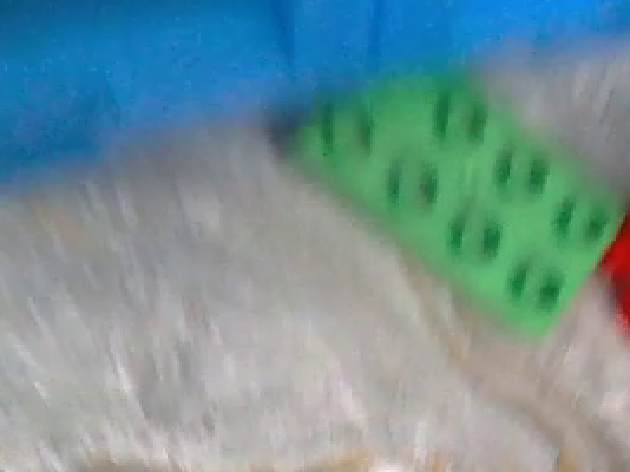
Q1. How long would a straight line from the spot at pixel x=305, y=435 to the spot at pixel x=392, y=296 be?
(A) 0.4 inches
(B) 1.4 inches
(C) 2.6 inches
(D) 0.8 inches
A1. B

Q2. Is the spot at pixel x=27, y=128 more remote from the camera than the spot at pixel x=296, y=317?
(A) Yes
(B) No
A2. B

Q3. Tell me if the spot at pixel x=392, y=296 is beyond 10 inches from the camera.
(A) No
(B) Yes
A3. A

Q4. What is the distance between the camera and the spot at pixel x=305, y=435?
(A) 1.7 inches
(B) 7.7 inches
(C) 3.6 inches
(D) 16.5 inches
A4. B

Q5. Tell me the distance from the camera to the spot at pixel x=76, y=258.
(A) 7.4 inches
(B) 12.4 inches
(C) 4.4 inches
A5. A

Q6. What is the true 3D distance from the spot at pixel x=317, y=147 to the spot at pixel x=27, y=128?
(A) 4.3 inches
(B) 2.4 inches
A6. B

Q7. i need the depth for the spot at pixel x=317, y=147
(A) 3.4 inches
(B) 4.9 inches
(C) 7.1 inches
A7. C

